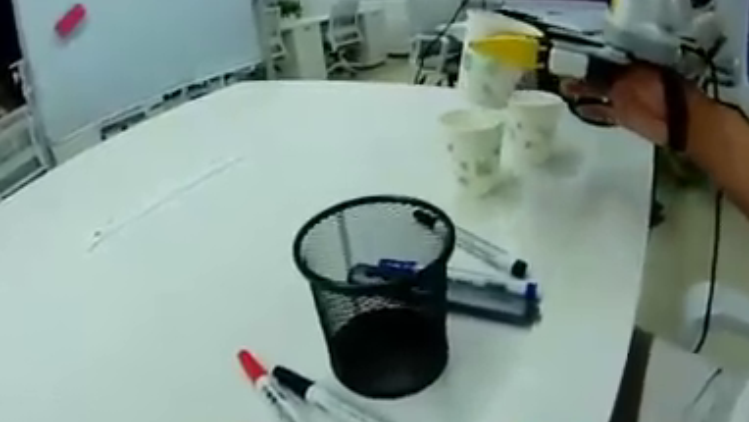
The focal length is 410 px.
1. Determine whether the pen holder located at <383, 324> is narrower than 4 cm.
no
2. Tell me the actual length of the pen holder located at <383, 324>. Report lengths in cm. Reply in plain English.
I'd say 12.7 cm.
